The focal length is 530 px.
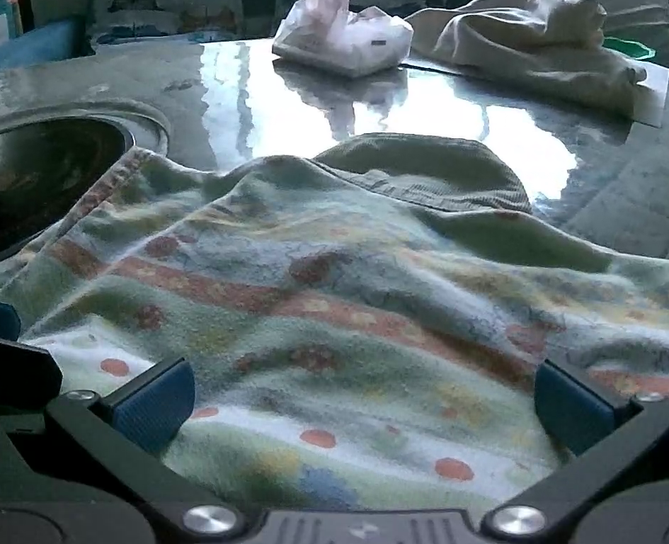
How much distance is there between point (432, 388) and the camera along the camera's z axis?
14.3 centimetres

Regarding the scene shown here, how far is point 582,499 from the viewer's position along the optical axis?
0.061 meters

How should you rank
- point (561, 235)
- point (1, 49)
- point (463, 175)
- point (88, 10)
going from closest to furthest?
point (561, 235) < point (463, 175) < point (1, 49) < point (88, 10)

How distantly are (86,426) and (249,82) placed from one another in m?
0.396

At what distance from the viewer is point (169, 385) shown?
122 mm

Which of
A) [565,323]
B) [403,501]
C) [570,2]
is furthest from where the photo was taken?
[570,2]

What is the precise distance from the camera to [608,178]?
0.903 feet

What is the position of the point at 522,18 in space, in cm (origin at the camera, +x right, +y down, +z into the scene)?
(18.1, -24.4, 44.2)

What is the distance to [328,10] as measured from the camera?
42.8 cm

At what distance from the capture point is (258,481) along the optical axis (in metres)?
0.119

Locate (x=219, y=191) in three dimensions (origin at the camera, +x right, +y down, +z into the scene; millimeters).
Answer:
(-55, -38, 245)

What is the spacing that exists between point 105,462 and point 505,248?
0.167 meters

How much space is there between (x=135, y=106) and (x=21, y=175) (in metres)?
0.120

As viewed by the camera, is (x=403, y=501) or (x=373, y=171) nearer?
(x=403, y=501)

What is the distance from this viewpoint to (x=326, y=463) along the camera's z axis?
0.413ft

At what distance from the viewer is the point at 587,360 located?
0.149 m

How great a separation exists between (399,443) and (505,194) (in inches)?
5.55

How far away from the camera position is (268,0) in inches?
67.19

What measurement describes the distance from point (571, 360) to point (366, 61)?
0.341m

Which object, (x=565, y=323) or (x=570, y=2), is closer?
(x=565, y=323)

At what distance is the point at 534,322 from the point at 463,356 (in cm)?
2.9

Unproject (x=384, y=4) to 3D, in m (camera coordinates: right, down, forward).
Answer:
(0.165, -0.914, 1.632)
